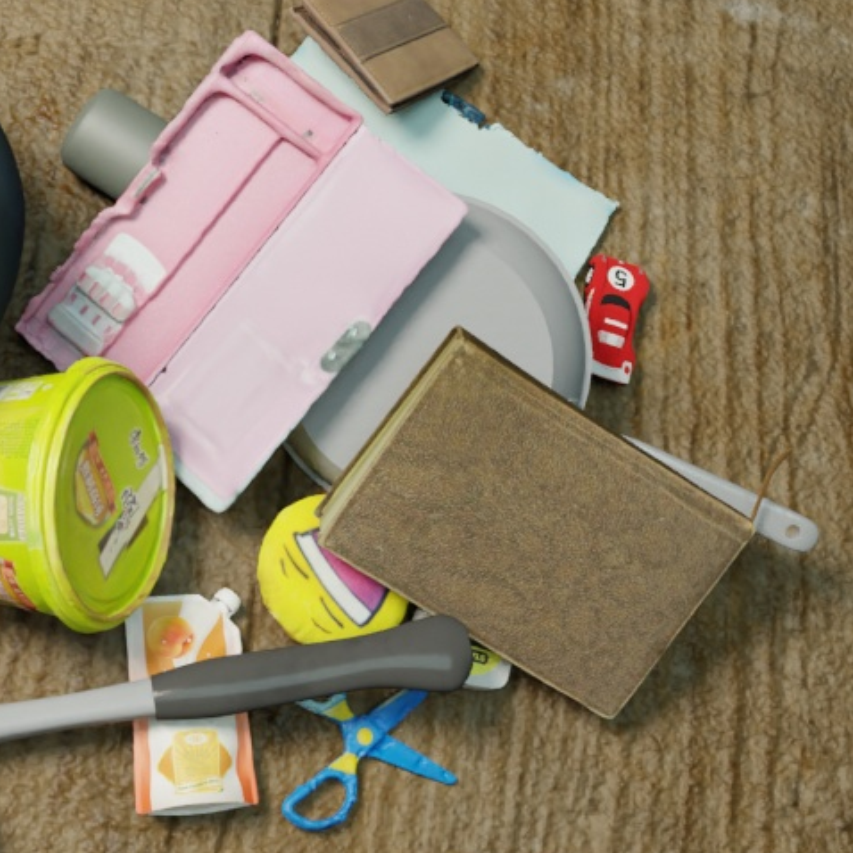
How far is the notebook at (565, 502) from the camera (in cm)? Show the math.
Opposite edges: (380, 423), (686, 623)
Real size: about 20.8 cm
Size in the image = sqrt((686 - 380)^2 + (623 - 423)^2) = 366 px
Focal length: about 1640 px
Depth = focal length * real size / size in the image = 1640 * 20.8 / 366 = 93.2 cm
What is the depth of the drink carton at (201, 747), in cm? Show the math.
Opposite edges: (182, 593), (200, 814)
Real size: about 12.6 cm
Size in the image = sqrt((200 - 182)^2 + (814 - 593)^2) = 222 px
Depth = focal length * real size / size in the image = 1640 * 12.6 / 222 = 93.1 cm
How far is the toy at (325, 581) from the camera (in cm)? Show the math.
Opposite edges: (289, 504), (387, 629)
Real size: about 9.4 cm
Size in the image = sqrt((387 - 289)^2 + (629 - 504)^2) = 159 px
Depth = focal length * real size / size in the image = 1640 * 9.4 / 159 = 97.0 cm
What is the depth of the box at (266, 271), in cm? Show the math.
Opposite edges: (424, 173), (177, 477)
Real size: about 23.0 cm
Size in the image = sqrt((424 - 177)^2 + (477 - 173)^2) = 392 px
Depth = focal length * real size / size in the image = 1640 * 23.0 / 392 = 96.2 cm
